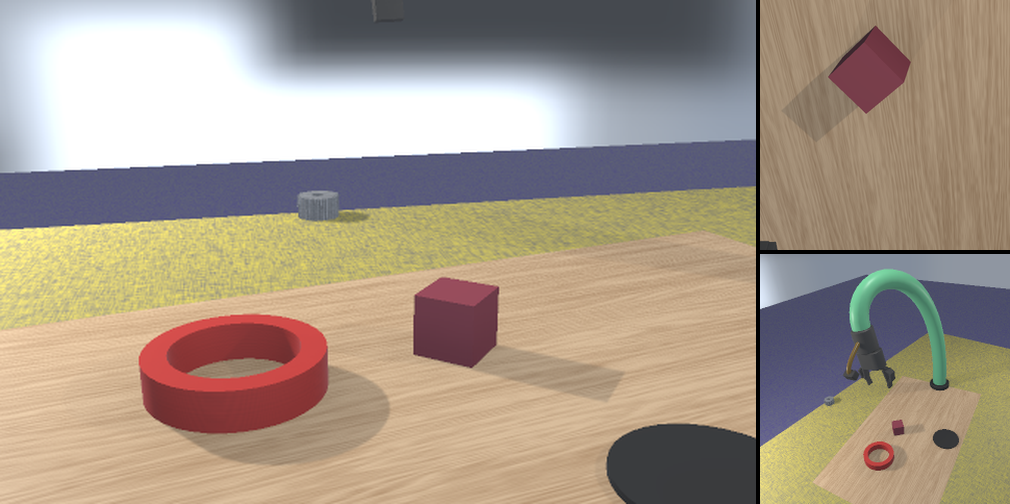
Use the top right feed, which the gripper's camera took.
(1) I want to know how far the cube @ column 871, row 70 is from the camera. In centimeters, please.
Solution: The depth is 29.0 centimeters.
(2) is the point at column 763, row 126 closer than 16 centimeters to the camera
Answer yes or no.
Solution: No.
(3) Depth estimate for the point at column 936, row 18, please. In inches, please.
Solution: Looks like 12.0 inches.
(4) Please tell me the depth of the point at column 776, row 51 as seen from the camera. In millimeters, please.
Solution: That's 341 millimeters.
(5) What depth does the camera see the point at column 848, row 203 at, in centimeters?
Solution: 41.3 centimeters from the camera.
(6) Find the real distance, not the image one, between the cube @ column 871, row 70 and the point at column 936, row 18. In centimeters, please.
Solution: Approximately 6.4 centimeters.
